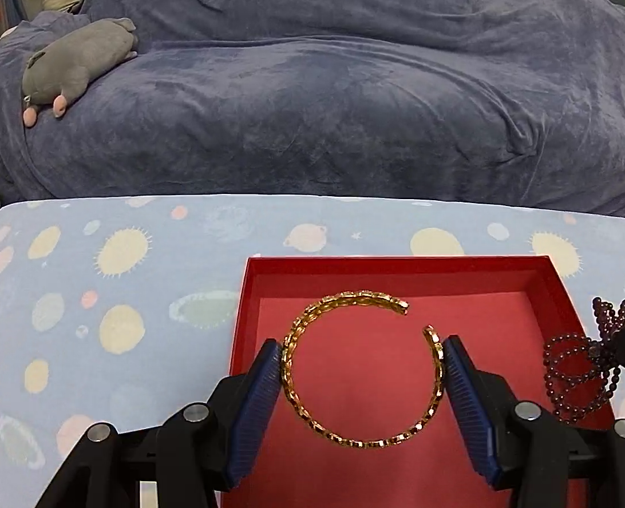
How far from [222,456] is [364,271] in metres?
0.20

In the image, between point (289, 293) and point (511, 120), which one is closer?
point (289, 293)

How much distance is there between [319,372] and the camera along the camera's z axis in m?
0.24

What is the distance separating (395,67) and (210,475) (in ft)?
2.82

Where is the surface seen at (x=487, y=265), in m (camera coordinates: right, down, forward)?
(0.135, 0.009, 0.250)

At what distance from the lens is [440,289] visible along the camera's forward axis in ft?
0.89

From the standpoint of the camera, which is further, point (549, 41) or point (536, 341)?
point (549, 41)

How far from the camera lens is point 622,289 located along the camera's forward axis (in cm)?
26.8

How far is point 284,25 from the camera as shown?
91.1 centimetres

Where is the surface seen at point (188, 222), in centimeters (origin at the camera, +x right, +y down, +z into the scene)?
(-13.0, -3.2, 35.1)

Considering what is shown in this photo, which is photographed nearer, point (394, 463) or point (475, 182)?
point (394, 463)

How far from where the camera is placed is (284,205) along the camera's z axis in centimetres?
36.2

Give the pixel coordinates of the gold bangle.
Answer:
[365, 375]

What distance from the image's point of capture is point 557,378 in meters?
0.13

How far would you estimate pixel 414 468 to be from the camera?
19.0 cm

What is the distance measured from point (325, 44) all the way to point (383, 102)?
318 mm

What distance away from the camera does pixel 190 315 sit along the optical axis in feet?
0.91

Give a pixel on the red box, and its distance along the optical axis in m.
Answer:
(399, 266), 0.252 m

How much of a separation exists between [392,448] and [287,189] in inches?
26.77
